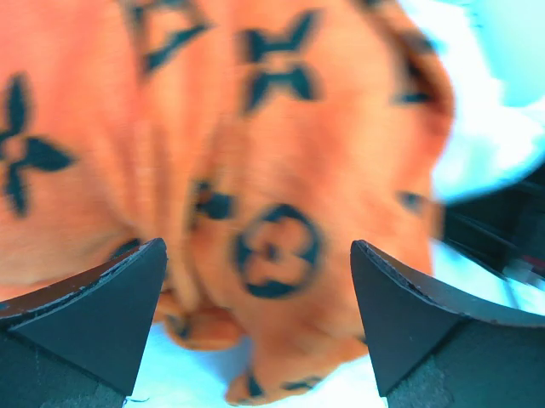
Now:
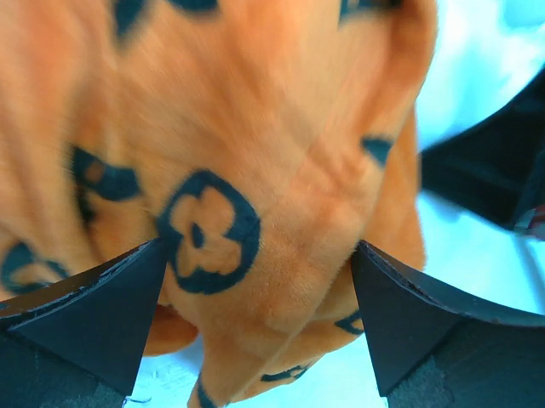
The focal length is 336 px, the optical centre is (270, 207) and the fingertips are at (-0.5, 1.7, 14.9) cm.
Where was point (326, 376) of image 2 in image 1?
[336, 389]
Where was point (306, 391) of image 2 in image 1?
[317, 402]
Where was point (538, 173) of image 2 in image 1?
[525, 226]
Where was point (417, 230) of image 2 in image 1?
[428, 263]
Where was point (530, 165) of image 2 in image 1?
[516, 220]
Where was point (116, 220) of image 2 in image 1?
[208, 234]
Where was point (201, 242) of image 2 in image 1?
[273, 257]
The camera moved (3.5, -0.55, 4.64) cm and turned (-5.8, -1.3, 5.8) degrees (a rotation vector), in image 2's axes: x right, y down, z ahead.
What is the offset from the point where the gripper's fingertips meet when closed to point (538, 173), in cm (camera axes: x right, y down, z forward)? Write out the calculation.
Same point in image 1: (525, 226)
Lens distortion: small
With the camera's turn undone = (525, 226) rotated by (5.8, 1.3, -5.8) degrees = (537, 165)
Disparity in y = 165 - 173 = -8 px, too small to triangulate
Depth by eye ~ 16.8 cm
Right of the camera ~ 13.6 cm
Down from the camera ~ -1.7 cm
Offset = (right, down, depth) - fingertips = (13.6, -1.7, 16.8) - (-0.5, 1.7, 14.9) = (14.1, -3.4, 1.9) cm
Would closing now pinch that exact spot? no
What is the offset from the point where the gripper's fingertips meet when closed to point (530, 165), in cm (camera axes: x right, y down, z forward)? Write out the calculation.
Same point in image 1: (516, 220)
Lens distortion: small
With the camera's turn undone = (516, 220) rotated by (5.8, 1.3, -5.8) degrees = (527, 160)
Disparity in y = 160 - 165 = -5 px, too small to triangulate
Depth by eye ~ 16.9 cm
Right of the camera ~ 13.3 cm
Down from the camera ~ -2.2 cm
Offset = (right, down, depth) - fingertips = (13.3, -2.2, 16.9) - (-0.5, 1.7, 14.9) = (13.8, -3.9, 2.0) cm
Would closing now pinch that exact spot? no
